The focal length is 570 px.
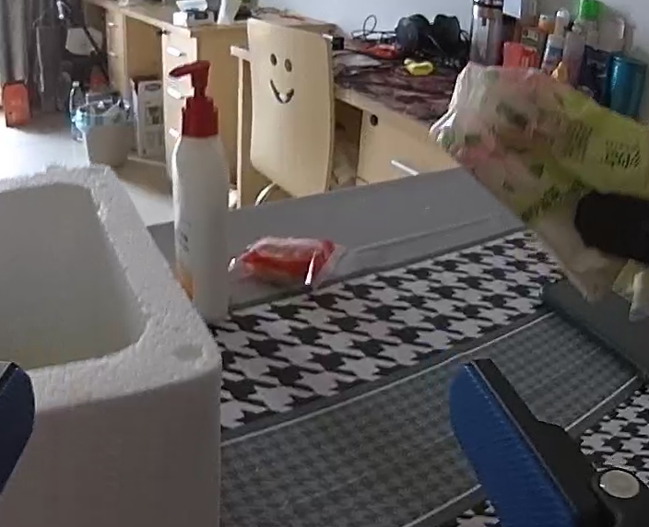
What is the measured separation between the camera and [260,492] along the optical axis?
12.29 inches

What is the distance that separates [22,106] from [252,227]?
299.2cm

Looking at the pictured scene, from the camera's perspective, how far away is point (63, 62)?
2842 millimetres

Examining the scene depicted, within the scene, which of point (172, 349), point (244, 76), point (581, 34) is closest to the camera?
point (172, 349)

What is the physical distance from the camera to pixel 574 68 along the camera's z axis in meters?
1.170

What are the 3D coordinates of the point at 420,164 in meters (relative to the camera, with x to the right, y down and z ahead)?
(0.178, -0.177, 1.018)

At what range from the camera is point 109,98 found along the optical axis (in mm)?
2499

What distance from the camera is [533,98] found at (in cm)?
16.5

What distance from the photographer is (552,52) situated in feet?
3.943

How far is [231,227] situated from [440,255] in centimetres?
21.4

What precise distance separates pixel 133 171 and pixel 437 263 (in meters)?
2.206

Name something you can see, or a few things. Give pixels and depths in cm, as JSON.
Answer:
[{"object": "red sachet", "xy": [288, 258], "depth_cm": 49.5}, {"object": "pump bottle", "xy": [200, 203], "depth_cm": 39.1}, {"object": "houndstooth tablecloth", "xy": [366, 350], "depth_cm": 43.2}]

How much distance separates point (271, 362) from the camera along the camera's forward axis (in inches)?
16.17

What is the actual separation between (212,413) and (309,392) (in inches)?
8.48

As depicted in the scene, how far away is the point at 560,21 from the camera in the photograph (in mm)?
1185

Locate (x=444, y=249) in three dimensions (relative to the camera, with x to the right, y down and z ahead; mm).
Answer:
(124, -13, 578)

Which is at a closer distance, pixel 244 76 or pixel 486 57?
pixel 486 57

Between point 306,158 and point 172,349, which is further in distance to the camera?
point 306,158
